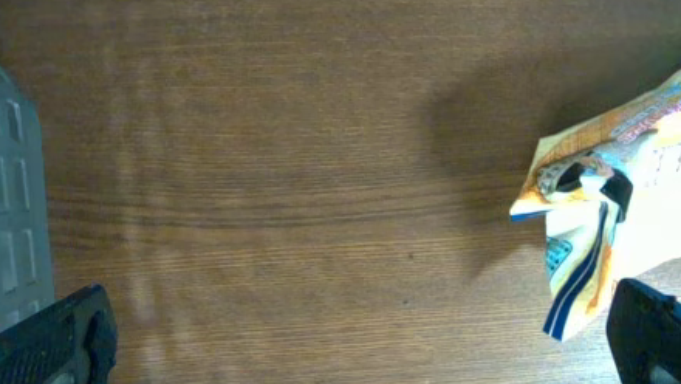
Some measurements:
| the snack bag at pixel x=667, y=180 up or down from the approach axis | down |
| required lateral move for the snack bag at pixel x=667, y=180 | right |
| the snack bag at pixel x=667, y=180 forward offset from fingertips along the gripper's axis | 0.184 m |
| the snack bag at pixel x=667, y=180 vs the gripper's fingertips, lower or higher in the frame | higher |
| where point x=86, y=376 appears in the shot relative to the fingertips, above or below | below |
